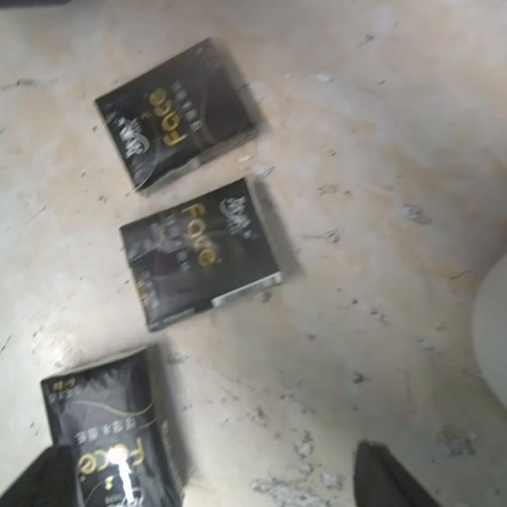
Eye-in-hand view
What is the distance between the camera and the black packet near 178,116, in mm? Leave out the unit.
180
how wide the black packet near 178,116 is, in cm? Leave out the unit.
5.9
